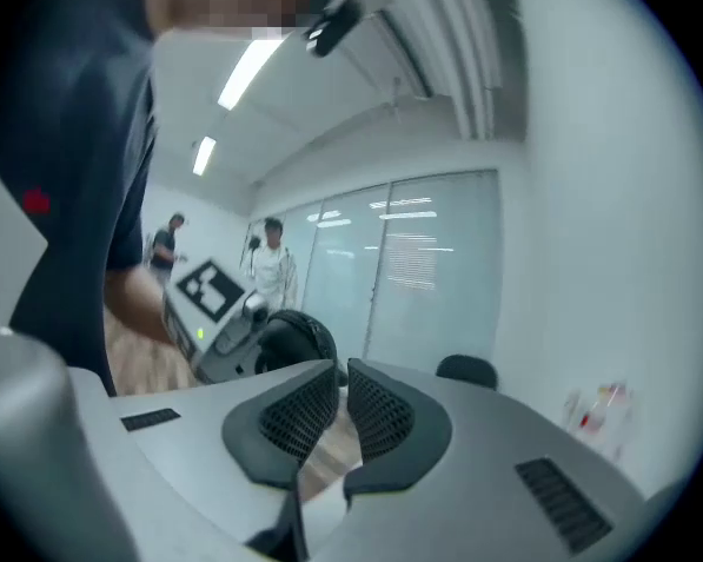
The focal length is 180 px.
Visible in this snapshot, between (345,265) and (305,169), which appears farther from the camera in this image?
(305,169)

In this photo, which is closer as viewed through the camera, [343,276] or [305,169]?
[343,276]

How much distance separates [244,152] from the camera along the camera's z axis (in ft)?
9.12

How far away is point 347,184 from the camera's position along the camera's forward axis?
225.3 cm

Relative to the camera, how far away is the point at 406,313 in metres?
1.61

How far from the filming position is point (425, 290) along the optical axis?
1.53m

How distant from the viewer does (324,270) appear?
2347 mm

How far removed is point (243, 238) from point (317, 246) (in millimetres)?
3302

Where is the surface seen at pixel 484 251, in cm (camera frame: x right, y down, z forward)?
(107.3, -22.4, 124.7)

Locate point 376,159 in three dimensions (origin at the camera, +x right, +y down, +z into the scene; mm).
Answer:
(337, -1554, 1999)

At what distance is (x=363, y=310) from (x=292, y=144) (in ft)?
10.06

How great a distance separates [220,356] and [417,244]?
170.9 cm

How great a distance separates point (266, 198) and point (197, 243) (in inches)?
84.00

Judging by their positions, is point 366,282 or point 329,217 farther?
point 329,217

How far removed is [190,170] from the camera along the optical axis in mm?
2878

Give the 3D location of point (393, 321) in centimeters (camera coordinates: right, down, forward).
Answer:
(40.7, 38.5, 167.5)

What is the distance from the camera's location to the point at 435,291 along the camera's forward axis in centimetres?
147.5

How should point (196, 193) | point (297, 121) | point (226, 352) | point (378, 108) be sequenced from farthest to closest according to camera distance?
point (196, 193) → point (297, 121) → point (378, 108) → point (226, 352)

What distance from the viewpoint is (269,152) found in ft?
9.24

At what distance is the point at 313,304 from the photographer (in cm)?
239.2

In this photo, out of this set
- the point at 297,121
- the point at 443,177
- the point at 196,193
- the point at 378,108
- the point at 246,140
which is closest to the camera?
the point at 443,177

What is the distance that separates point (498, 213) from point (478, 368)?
47.86 inches

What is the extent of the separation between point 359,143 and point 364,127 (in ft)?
1.04
